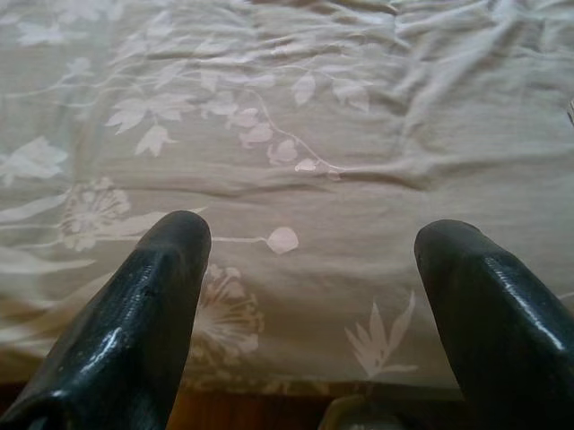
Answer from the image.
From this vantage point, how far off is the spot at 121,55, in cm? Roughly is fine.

35 centimeters.

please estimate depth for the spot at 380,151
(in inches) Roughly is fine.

11 inches.

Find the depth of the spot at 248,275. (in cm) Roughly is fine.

26 centimeters.

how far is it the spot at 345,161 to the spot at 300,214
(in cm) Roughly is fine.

6 centimeters.

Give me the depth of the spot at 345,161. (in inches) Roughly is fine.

11 inches.

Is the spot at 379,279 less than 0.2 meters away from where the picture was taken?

No.

